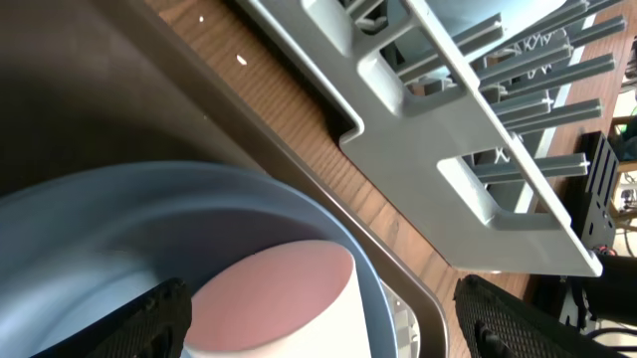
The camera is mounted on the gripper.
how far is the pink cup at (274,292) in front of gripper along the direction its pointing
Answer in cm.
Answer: 3.0 cm
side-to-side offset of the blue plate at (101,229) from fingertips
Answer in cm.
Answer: 8.6 cm left
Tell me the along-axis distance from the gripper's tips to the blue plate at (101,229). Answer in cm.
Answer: 3.4 cm
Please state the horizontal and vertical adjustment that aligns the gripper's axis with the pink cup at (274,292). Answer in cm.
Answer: 1.9 cm left and 3.0 cm down
